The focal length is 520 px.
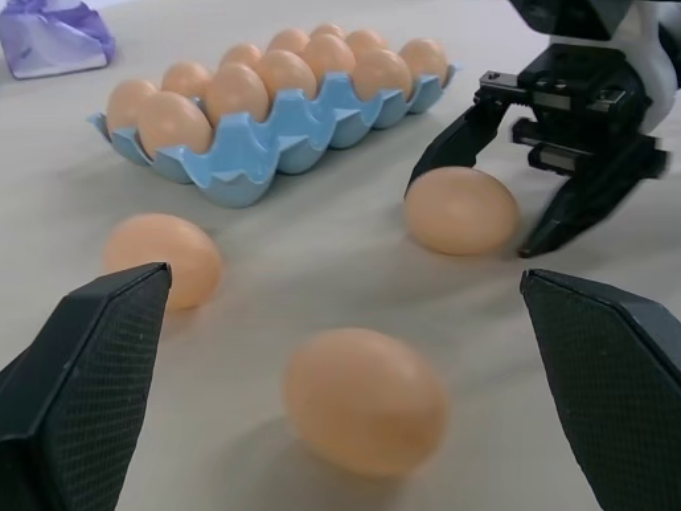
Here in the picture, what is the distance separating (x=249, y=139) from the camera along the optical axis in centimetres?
29.2

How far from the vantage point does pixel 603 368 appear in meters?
0.078

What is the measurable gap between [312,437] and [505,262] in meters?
0.134

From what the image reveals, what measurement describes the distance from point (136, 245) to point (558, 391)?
0.162 metres

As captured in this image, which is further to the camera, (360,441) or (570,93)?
(570,93)

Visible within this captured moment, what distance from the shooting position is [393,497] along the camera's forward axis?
149mm

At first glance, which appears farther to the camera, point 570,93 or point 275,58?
point 275,58

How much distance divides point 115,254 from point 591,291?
6.85 inches

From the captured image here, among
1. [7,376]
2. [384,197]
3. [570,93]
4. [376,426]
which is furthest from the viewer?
[384,197]

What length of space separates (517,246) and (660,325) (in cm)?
18.5

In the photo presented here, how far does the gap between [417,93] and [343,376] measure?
0.903 feet

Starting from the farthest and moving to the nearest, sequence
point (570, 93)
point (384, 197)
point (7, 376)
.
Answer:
point (384, 197) > point (570, 93) > point (7, 376)

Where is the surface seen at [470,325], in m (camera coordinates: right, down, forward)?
(0.051, 0.028, 0.212)

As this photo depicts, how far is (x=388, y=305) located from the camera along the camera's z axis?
0.223 m

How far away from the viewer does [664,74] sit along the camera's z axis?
0.770 ft

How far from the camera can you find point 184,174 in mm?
289

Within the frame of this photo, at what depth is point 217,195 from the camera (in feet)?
0.894

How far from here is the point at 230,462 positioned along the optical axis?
15.8cm

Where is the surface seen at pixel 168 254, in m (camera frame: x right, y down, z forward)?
(-0.068, 0.000, 0.202)

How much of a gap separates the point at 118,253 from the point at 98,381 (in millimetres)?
146

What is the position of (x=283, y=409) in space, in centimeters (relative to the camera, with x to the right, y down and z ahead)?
(-1.9, 5.2, 17.4)

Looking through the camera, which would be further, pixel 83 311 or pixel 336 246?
pixel 336 246

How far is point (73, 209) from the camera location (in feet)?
0.987
